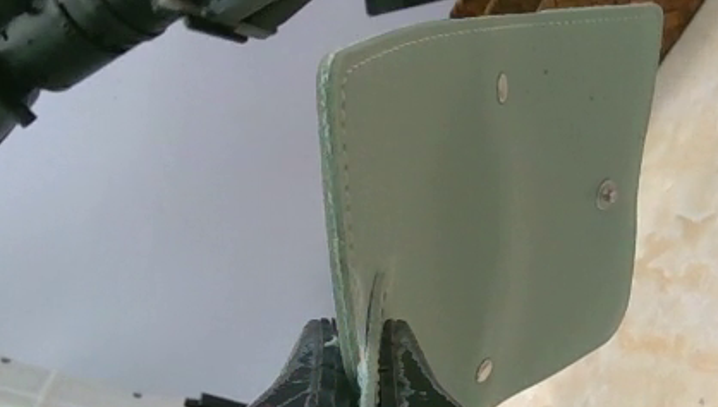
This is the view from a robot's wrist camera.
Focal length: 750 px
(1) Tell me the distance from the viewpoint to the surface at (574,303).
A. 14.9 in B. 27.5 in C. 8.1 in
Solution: C. 8.1 in
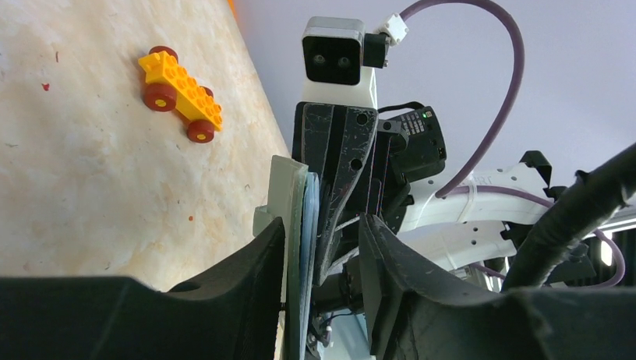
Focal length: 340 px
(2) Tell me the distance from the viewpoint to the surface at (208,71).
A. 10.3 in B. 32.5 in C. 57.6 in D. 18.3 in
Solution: D. 18.3 in
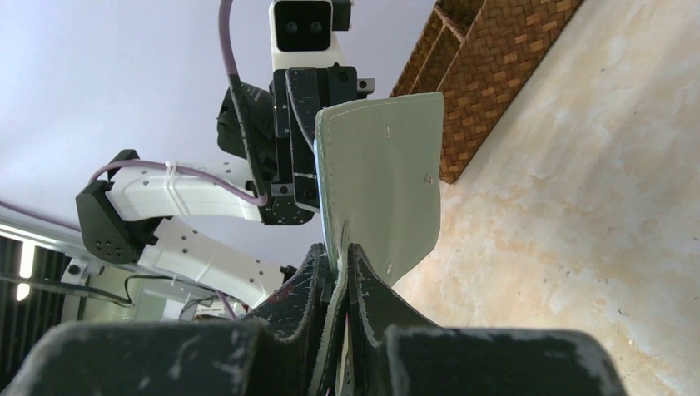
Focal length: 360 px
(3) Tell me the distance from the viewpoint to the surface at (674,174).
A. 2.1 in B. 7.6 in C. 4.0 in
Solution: B. 7.6 in
